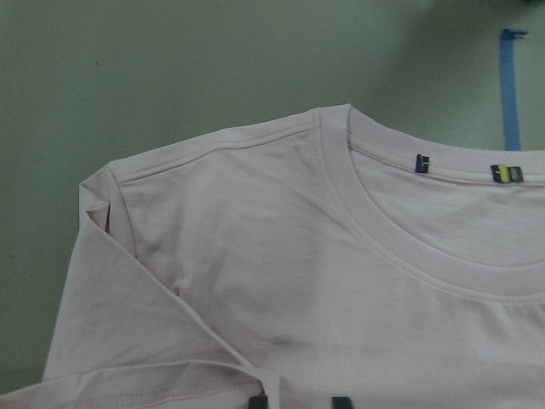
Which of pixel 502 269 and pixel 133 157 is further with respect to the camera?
pixel 133 157

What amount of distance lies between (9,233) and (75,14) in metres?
0.17

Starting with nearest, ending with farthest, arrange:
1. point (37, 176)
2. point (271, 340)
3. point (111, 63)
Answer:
point (271, 340) → point (37, 176) → point (111, 63)

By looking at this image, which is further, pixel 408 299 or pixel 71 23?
pixel 71 23

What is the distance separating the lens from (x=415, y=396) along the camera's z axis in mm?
201

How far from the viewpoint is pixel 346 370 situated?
0.20 metres

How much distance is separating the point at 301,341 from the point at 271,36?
8.04 inches

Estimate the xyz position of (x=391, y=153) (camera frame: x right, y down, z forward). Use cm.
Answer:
(7.4, -3.3, 24.8)

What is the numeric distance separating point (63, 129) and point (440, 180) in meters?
0.24

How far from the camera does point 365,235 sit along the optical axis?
230 millimetres

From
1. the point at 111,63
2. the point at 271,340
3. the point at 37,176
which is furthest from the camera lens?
the point at 111,63

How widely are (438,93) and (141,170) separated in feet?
0.65

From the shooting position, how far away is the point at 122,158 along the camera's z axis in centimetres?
24.8

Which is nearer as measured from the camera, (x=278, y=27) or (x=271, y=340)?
(x=271, y=340)

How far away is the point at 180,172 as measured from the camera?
243 mm

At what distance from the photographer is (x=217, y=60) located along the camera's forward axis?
0.894ft

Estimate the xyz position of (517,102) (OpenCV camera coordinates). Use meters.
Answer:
(0.161, -0.069, 0.261)

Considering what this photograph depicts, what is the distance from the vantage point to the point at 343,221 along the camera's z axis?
233 millimetres

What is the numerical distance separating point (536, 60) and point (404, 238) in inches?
6.49

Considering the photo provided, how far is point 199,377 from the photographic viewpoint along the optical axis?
7.89 inches

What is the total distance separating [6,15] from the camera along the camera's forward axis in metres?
0.28

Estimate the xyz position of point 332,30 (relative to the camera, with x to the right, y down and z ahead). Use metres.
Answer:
(0.042, -0.125, 0.281)

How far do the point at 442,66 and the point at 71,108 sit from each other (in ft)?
0.82
